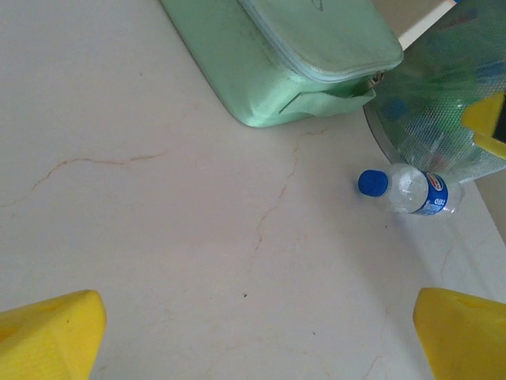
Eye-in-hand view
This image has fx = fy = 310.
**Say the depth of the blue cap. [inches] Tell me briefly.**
I'd estimate 14 in.

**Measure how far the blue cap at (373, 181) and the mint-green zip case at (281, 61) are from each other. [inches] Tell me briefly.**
It's about 7 in.

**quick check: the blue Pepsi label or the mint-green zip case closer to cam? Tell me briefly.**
The mint-green zip case, by the look of it.

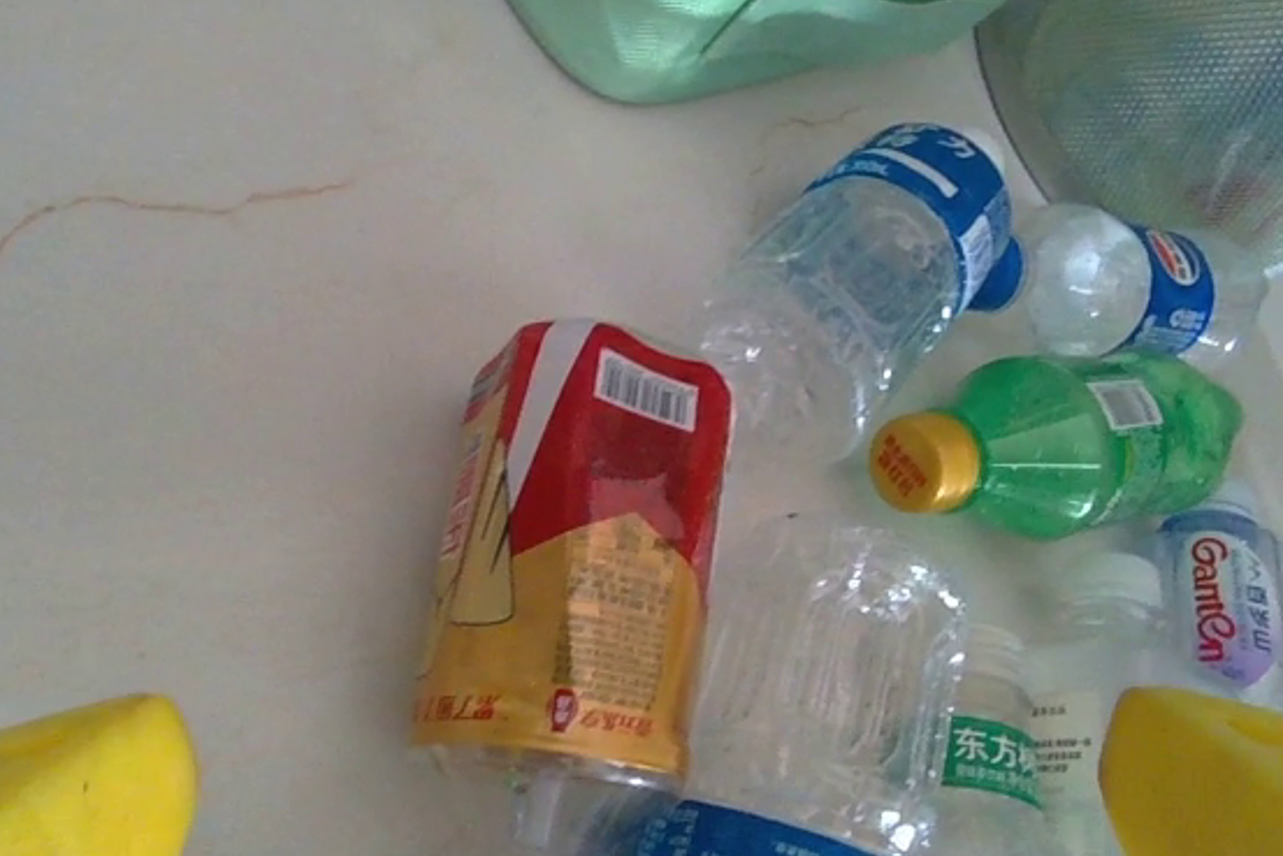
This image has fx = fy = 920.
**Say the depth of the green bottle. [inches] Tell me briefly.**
I'd estimate 11 in.

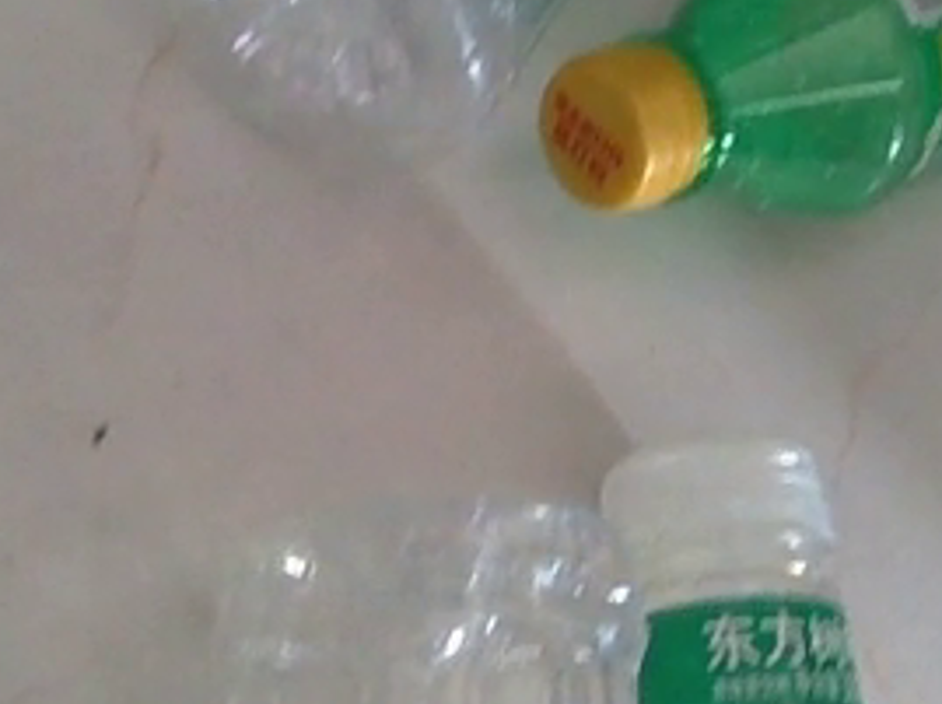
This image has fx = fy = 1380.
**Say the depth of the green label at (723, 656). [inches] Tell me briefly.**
I'd estimate 9 in.

